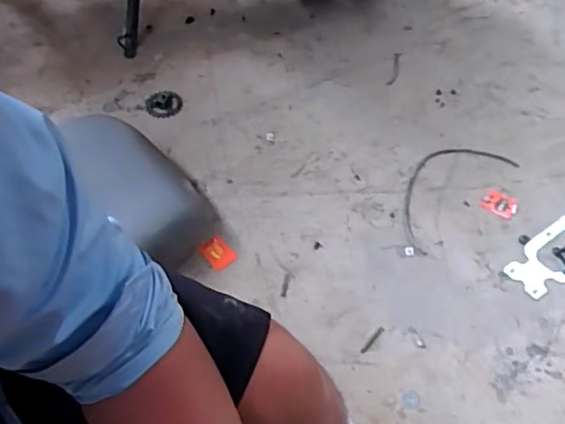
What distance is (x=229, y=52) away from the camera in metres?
1.439

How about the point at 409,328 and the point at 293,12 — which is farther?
the point at 293,12

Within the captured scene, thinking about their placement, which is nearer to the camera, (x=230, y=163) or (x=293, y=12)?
(x=230, y=163)

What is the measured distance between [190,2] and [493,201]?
0.896 m

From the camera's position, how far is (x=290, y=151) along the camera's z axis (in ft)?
4.190

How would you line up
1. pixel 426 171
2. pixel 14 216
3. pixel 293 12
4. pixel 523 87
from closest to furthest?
pixel 14 216, pixel 426 171, pixel 523 87, pixel 293 12

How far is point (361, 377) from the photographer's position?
3.299ft

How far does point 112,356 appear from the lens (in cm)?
38.2

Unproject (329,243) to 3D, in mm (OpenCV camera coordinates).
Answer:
(92, 62, 1151)

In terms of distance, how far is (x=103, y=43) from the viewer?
56.48 inches

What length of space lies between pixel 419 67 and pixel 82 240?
124.2 centimetres

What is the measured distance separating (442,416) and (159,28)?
108.7cm

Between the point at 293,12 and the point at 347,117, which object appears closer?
the point at 347,117

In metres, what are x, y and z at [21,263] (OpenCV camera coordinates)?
(-0.126, 0.025, 0.283)

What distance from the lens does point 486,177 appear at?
4.092ft

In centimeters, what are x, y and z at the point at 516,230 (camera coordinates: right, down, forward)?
(46.8, 3.7, 117.1)

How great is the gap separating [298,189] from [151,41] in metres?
0.546

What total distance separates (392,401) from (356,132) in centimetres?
59.3

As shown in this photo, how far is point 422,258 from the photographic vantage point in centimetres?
113.5

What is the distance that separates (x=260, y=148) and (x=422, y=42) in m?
0.533

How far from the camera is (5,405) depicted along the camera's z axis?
1.502 ft

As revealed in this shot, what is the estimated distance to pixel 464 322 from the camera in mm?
1047

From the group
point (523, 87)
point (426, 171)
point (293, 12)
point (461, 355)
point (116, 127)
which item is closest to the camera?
point (461, 355)
